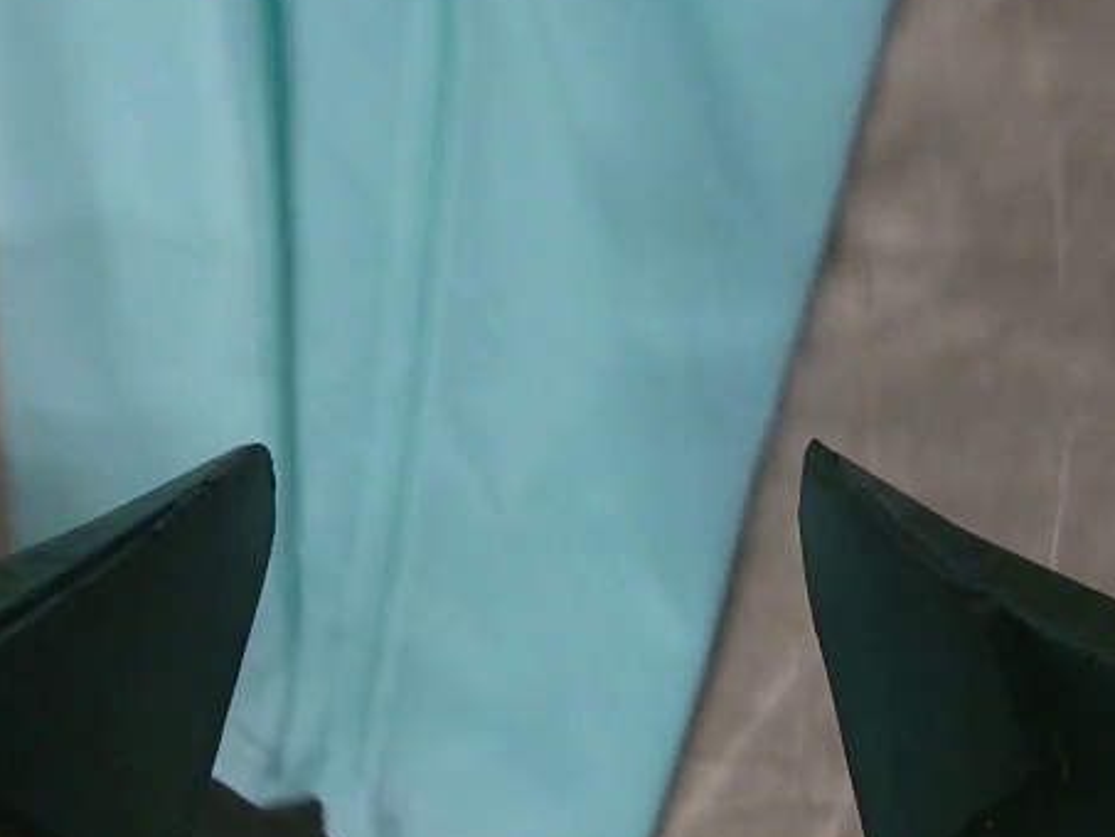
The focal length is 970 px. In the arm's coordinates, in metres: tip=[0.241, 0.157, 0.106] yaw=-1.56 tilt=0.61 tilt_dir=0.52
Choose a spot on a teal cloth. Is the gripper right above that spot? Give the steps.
Teal cloth: at (412, 104)
Spot straight below the gripper: (677, 296)
Error right in the picture ~ -0.069 m
Error up in the picture ~ 0.044 m
Picture right, in the arm's axes = (cos(yaw), sin(yaw)) = (cos(-1.56), sin(-1.56)) = (0.011, -1.000)
Picture up, in the arm's axes = (-sin(yaw), cos(yaw)) = (1.000, 0.011)
Move = error right * picture right + error up * picture up = -0.069 * (0.011, -1.000) + 0.044 * (1.000, 0.011) = (0.043, 0.069) m
New position = tip + move = (0.241, 0.157) + (0.043, 0.069) = (0.284, 0.226) m
Length of the move = sqrt(0.043**2 + 0.069**2) = 0.081 m
Lined up (within 0.02 m)? 0.081 >= 0.02, so no
